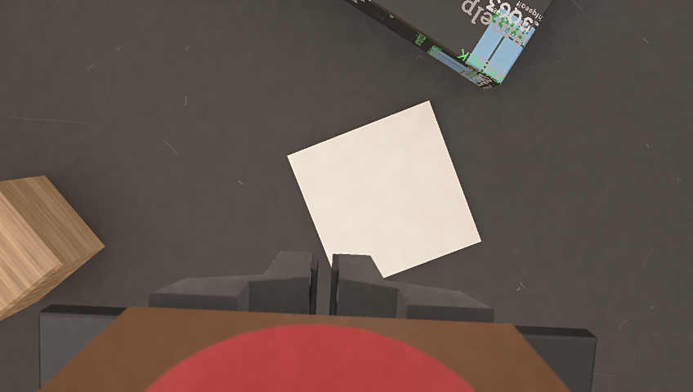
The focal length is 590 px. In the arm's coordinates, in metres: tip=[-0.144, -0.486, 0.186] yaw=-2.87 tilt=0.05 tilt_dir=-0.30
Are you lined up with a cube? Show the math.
Cube: pixel (38, 242)
Where the gripper would land: (334, 237)
Error right in the image ~ -0.115 m
Error up in the image ~ -0.002 m
Image right, in the arm's axes = (cos(yaw), sin(yaw)) = (cos(-2.87), sin(-2.87)) = (-0.963, -0.268)
Image up, in the arm's axes = (-sin(yaw), cos(yaw)) = (0.268, -0.963)
Move = error right * image right + error up * image up = -0.115 * (-0.963, -0.268) + (-0.002) * (0.268, -0.963) = (0.110, 0.033) m
New position = tip + move = (-0.144, -0.486) + (0.110, 0.033) = (-0.034, -0.453) m
Length of the move = sqrt(0.110**2 + 0.033**2) = 0.115 m
Lined up (within 0.02 m)? 0.115 >= 0.02, so no
